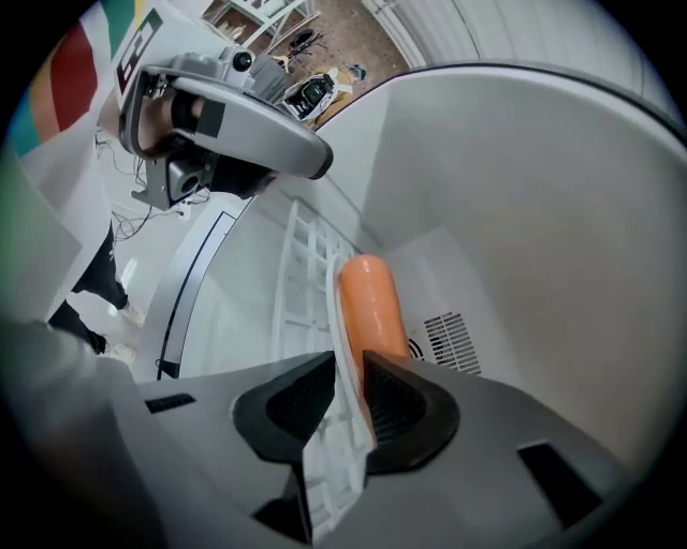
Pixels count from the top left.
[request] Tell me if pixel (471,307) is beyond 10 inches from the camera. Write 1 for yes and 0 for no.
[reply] 0
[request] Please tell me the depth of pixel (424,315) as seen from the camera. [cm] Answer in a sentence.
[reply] The estimated depth of pixel (424,315) from the camera is 20.0 centimetres.
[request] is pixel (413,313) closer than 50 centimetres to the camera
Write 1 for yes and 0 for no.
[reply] 1
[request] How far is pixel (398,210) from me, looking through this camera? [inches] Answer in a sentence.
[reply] In this image, the depth of pixel (398,210) is roughly 8.3 inches.
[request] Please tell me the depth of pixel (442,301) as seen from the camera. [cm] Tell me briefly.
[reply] Along the camera's viewing axis, pixel (442,301) is 19.1 centimetres out.
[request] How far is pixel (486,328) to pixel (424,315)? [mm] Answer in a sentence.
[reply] Measured point to point, pixel (486,328) and pixel (424,315) are 79 millimetres apart.
